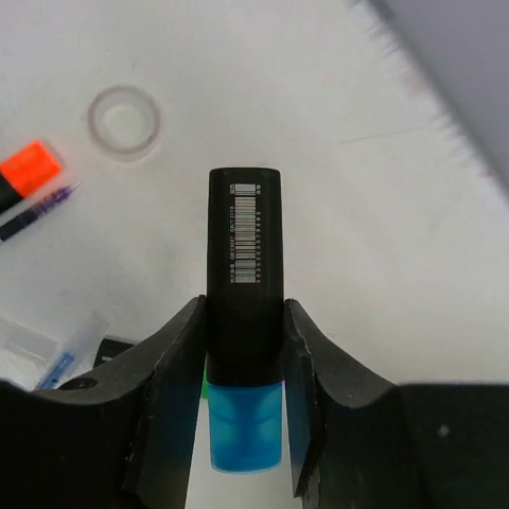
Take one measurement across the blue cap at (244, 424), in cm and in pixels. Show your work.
True span ≈ 2.8 cm
Opposite edges: (244, 389), (246, 472)
Span in the image = √((246 - 244)² + (472 - 389)²) = 83 px
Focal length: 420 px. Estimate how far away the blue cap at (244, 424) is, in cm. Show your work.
Depth = focal length · true span / span in the image = 420 · 2.8 / 83 = 14.2 cm
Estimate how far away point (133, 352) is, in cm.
9.3
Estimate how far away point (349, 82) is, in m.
0.375
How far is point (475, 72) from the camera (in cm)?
38.4
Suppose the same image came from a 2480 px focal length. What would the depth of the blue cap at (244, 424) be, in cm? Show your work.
Depth = focal length · true span / span in the image = 2480 · 2.8 / 83 = 83.7 cm
